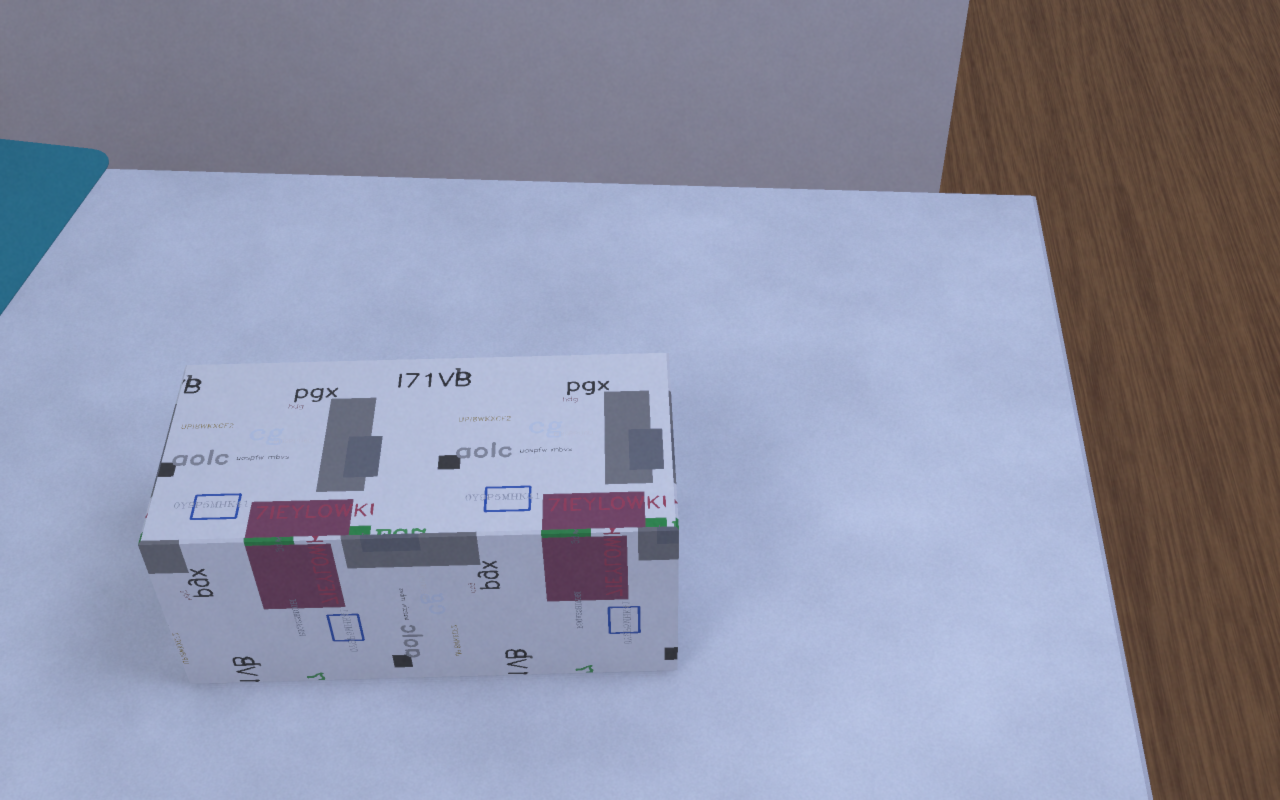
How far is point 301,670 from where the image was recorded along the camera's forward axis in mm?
449

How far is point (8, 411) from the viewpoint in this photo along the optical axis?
53.5 centimetres

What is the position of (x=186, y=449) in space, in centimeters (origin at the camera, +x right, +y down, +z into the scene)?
(-12.7, 1.4, 43.1)

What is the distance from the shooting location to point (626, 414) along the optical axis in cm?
43.9

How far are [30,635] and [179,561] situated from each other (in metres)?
0.09

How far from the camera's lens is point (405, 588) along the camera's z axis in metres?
0.42

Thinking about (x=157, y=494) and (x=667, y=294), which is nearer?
(x=157, y=494)

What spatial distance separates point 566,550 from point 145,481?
0.17m

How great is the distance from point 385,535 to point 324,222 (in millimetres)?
233

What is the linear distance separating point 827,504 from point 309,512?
6.82 inches

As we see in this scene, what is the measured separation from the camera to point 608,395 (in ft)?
1.46

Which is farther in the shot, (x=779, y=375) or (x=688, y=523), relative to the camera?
(x=779, y=375)

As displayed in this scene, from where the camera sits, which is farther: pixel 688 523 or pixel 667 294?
pixel 667 294

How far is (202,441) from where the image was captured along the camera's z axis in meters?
0.43

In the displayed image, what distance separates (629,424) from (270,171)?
2.053ft

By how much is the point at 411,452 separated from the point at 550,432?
3.9 centimetres

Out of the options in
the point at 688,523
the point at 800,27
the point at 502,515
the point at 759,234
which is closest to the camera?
the point at 502,515

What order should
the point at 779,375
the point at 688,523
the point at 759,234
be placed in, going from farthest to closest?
the point at 759,234 → the point at 779,375 → the point at 688,523

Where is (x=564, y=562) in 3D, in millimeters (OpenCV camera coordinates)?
(-20, 44, 417)

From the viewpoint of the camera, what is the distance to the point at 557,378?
0.45 meters

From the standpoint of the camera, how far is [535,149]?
96.9 cm

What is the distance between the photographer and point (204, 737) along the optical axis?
44.0 cm

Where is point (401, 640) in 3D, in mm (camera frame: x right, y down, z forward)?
(-68, 69, 440)
